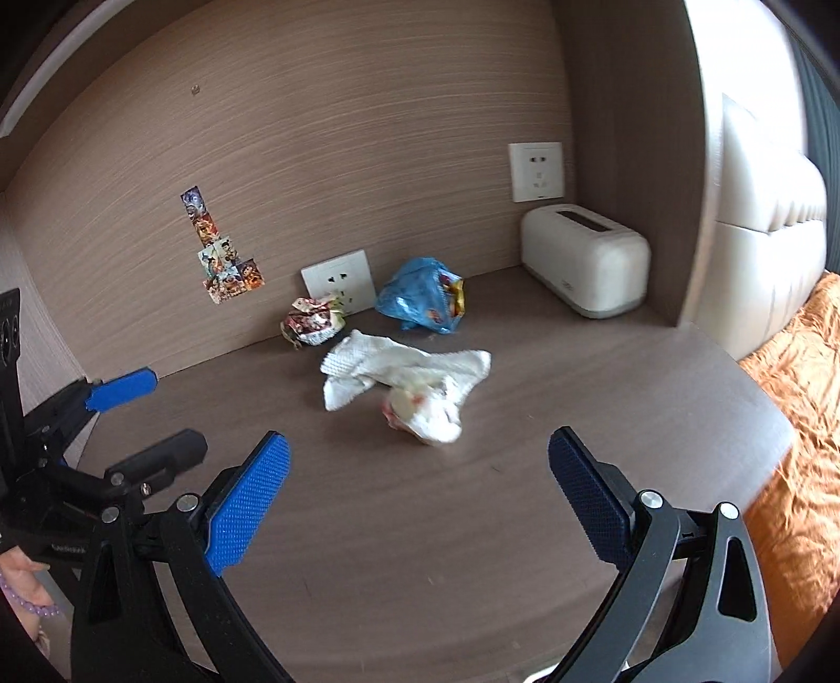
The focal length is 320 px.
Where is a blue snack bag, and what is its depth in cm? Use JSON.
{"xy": [420, 302], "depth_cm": 33.8}
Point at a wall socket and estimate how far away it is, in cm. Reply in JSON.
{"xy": [342, 281], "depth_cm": 40.6}
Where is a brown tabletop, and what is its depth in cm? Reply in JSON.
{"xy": [525, 499], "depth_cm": 20.1}
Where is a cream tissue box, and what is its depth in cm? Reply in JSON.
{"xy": [586, 268], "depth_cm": 30.5}
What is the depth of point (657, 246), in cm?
28.8
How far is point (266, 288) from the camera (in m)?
0.393
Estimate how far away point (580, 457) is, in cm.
8.5
